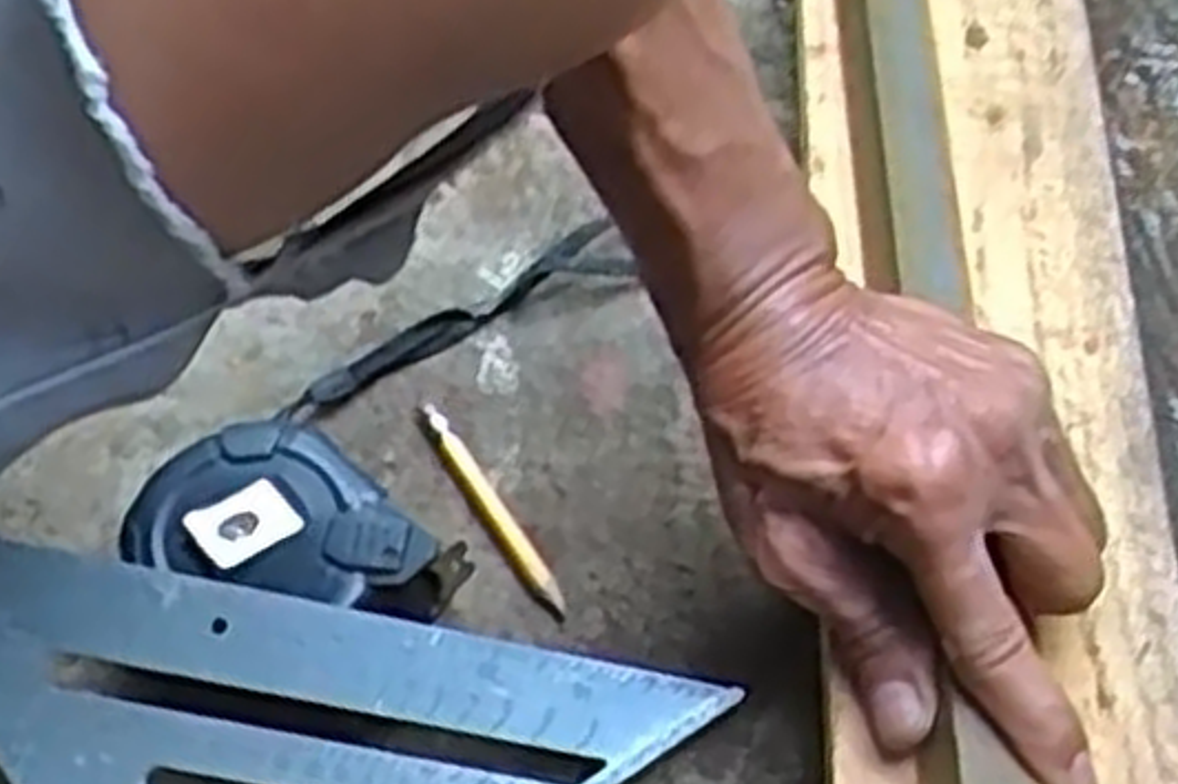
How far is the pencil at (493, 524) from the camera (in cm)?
49.5
